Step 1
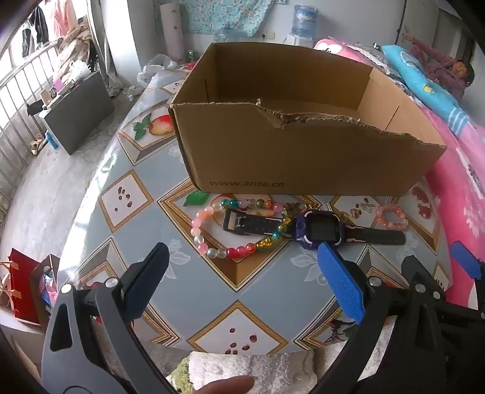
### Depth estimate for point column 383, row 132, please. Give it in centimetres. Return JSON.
{"value_cm": 11.8}

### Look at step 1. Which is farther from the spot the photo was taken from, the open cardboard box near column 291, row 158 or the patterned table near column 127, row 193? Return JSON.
{"value": "patterned table"}

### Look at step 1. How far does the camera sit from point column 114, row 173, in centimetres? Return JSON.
{"value_cm": 22.5}

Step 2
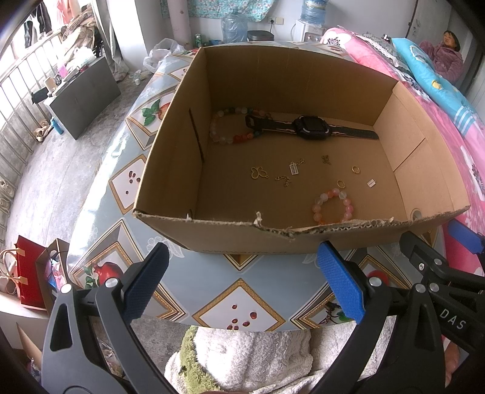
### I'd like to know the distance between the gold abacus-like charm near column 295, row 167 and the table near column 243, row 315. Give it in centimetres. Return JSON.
{"value_cm": 18.3}

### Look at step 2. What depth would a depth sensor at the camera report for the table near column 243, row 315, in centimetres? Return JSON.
{"value_cm": 15.8}

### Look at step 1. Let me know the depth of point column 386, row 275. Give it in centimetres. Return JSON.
{"value_cm": 15.5}

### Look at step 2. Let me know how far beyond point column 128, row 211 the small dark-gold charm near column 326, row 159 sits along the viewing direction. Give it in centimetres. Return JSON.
{"value_cm": 3.4}

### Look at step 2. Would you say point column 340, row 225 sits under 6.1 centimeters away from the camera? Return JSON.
{"value": false}

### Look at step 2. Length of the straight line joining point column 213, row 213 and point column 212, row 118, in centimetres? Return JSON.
{"value_cm": 14.8}

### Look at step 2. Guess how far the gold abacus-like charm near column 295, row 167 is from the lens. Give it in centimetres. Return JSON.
{"value_cm": 23.0}

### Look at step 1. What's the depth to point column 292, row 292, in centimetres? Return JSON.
{"value_cm": 15.6}

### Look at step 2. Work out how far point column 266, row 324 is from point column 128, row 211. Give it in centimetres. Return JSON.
{"value_cm": 20.7}

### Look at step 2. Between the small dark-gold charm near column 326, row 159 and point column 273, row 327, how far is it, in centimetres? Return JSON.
{"value_cm": 21.9}

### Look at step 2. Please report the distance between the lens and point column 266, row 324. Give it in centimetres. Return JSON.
{"value_cm": 15.4}

